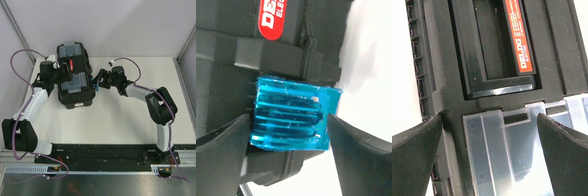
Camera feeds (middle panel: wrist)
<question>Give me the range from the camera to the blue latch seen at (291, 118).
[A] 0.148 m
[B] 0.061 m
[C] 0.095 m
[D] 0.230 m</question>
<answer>A</answer>
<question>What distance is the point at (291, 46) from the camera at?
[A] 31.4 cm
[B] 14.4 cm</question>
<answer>B</answer>
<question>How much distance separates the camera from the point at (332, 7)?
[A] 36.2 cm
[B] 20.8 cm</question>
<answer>B</answer>
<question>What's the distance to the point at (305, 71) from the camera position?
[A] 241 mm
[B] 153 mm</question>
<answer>B</answer>
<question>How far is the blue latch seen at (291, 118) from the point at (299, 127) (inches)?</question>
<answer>0.5 in</answer>
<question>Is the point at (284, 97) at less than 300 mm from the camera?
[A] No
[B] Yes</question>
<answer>B</answer>
